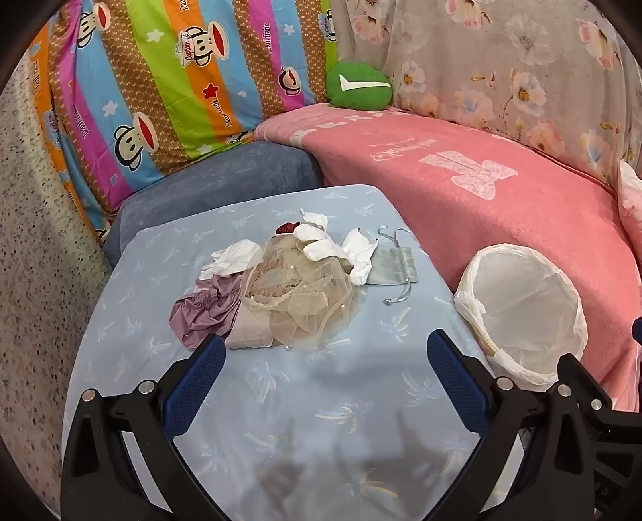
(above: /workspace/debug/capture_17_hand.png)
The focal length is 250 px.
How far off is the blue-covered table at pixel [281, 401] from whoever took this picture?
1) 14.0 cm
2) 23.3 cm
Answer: 2
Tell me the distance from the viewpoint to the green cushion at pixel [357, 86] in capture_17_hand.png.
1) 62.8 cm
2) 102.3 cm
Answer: 2
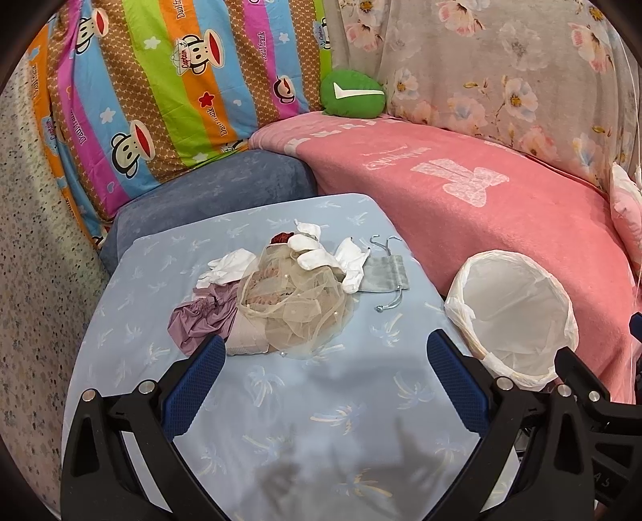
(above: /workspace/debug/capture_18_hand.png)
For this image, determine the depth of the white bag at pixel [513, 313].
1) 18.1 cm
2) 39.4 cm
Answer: 2
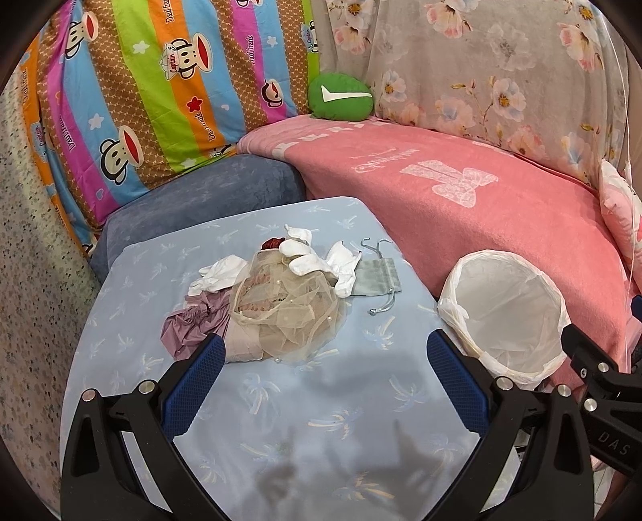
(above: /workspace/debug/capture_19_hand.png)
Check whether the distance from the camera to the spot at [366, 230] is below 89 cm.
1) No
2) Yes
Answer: 2
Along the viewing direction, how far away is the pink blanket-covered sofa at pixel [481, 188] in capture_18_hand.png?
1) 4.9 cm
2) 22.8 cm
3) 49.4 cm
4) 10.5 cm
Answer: 3
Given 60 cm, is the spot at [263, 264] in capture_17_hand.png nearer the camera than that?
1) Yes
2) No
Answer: 1
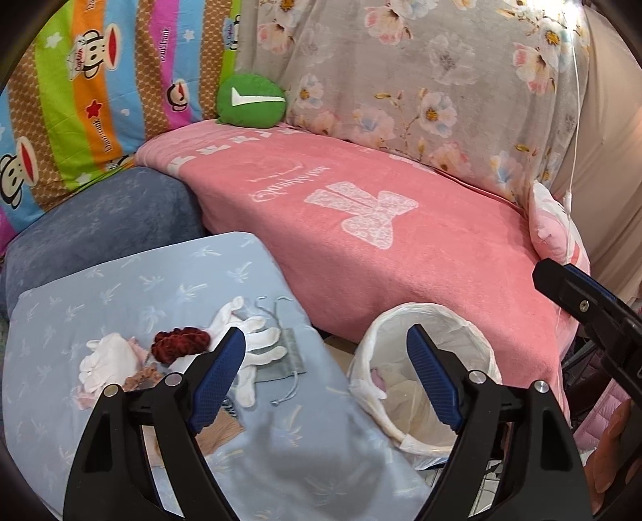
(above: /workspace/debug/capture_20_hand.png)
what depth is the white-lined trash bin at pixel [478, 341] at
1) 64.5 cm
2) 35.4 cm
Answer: 2
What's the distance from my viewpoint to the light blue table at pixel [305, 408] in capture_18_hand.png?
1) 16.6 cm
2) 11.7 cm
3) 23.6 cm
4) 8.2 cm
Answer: 3
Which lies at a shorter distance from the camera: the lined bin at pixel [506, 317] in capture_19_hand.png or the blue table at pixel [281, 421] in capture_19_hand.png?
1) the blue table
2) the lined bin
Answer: 1
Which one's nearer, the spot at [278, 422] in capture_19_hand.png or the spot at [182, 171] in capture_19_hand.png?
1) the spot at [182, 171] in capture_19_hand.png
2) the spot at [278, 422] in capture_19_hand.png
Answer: 2
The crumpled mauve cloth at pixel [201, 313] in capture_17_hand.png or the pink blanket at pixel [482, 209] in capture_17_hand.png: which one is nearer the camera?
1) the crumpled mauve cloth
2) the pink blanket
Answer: 1
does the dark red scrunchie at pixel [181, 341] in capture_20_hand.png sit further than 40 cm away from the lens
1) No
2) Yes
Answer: 1
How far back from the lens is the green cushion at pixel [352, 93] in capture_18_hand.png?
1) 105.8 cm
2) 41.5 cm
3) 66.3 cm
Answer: 1
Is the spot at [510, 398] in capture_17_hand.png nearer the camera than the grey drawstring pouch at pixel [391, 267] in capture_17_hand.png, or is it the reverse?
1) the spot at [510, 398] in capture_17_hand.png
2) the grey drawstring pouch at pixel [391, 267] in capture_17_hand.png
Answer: 1
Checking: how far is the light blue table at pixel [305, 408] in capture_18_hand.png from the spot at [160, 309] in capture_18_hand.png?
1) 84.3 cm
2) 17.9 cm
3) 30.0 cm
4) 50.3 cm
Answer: 3
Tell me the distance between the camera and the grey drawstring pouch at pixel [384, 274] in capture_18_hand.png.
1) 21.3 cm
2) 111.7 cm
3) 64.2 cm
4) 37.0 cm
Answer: 4
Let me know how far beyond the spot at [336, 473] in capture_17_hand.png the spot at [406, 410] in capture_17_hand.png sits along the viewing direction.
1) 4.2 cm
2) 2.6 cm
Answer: 1
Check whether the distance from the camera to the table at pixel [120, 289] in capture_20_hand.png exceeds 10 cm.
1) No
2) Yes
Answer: 2
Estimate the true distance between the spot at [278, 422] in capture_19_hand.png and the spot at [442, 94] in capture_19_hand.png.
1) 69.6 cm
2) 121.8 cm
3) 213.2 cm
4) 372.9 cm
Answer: 2
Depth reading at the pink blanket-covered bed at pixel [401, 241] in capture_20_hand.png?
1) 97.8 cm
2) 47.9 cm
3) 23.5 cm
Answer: 2
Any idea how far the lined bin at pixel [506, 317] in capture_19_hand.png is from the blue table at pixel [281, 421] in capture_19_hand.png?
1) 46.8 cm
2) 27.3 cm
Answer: 1
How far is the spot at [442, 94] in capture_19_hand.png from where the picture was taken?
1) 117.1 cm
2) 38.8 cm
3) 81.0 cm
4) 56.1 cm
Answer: 3
